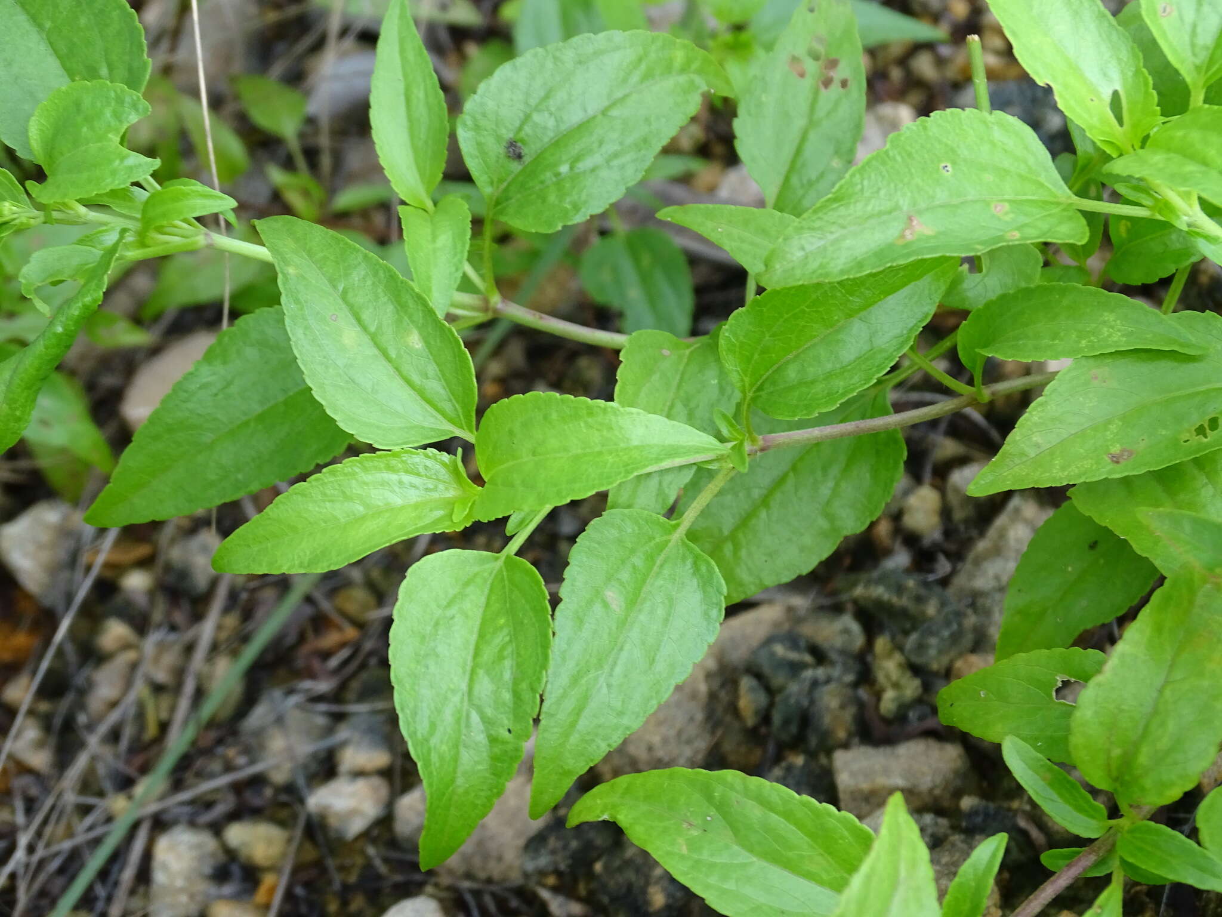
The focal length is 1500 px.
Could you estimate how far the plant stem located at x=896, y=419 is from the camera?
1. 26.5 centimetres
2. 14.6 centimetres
1
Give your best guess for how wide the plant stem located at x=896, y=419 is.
0.2 centimetres
